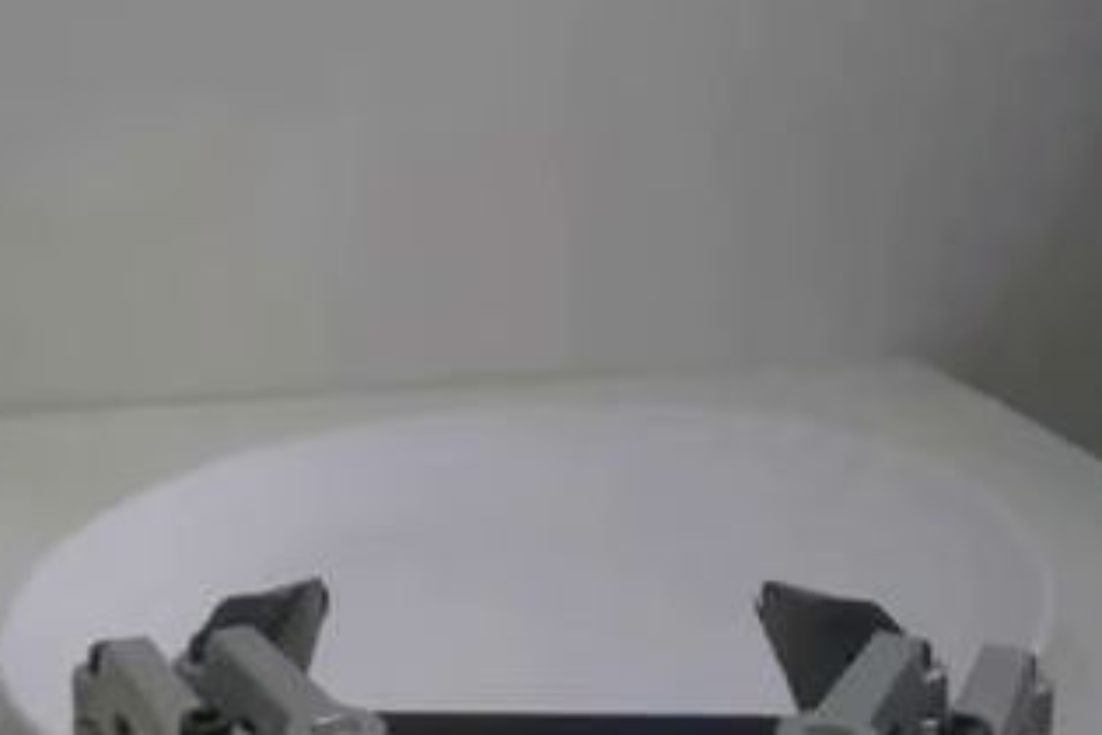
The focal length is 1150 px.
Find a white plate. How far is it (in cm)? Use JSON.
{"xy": [544, 544], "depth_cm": 45.0}
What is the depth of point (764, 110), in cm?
71.9
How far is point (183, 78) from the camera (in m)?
0.674
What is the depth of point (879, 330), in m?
0.759
